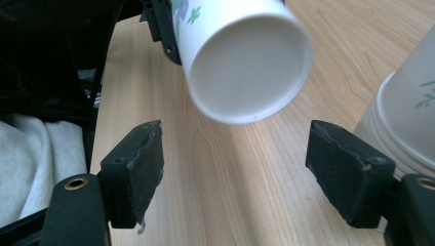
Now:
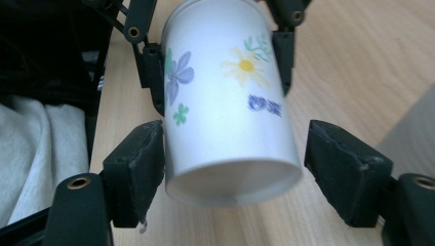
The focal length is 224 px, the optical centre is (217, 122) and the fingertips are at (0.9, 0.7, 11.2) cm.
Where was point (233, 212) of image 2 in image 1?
[222, 213]
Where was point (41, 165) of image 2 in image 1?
[44, 177]
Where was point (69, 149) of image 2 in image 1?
[68, 162]
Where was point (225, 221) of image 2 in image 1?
[215, 222]
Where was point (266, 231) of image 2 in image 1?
[252, 228]
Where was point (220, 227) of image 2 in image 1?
[210, 227]
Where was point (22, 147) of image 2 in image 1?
[23, 160]
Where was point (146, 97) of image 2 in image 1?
[141, 111]
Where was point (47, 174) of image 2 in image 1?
[49, 185]
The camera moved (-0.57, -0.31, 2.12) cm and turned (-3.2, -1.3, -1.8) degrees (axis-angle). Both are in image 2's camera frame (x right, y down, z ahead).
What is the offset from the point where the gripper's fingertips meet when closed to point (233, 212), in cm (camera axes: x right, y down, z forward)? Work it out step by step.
In image 1: (222, 213)
Lens distortion: small
Corrected for the turn = (222, 213) rotated by (3.2, 1.3, 1.8) degrees = (224, 199)
Shift in y = 199 - 212 = -13 px
Pixels from centre = 199 - 122 = 77 px
Depth = (focal length * move down - pixels from centre * move ahead) / shift = (224 * (-0.31) - 77 * 2.12) / (-13) = (-69.44 - 163.24) / (-13) = -232.68 / (-13) = 17.9 cm
Right of the camera = (x - centre x) * depth / focal length = (233 - 217) * 17.9 / 224 = 1.3 cm
Down from the camera = (y - centre y) * depth / focal length = (212 - 122) * 17.9 / 224 = 7.2 cm
From the fingertips = (right, down, depth) - fingertips = (1.3, 7.2, 17.9) - (0.9, 0.7, 11.2) = (0.4, 6.5, 6.7) cm
Between the fingers? no
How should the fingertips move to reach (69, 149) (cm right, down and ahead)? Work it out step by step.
In image 1: (68, 162)
Lens distortion: small
Corrected for the turn = (68, 162) rotated by (3.2, 1.3, 1.8) degrees = (75, 144)
Shift in x = 75 - 69 = 6 px, too small to triangulate
Depth by eye: about 25.1 cm
Right of the camera = (x - centre x) * depth / focal length = (69 - 217) * 25.1 / 224 = -16.6 cm
Down from the camera = (y - centre y) * depth / focal length = (149 - 122) * 25.1 / 224 = 3.0 cm
From the fingertips = (right, down, depth) - fingertips = (-16.6, 3.0, 25.1) - (0.9, 0.7, 11.2) = (-17.5, 2.3, 13.9) cm
Between the fingers? no
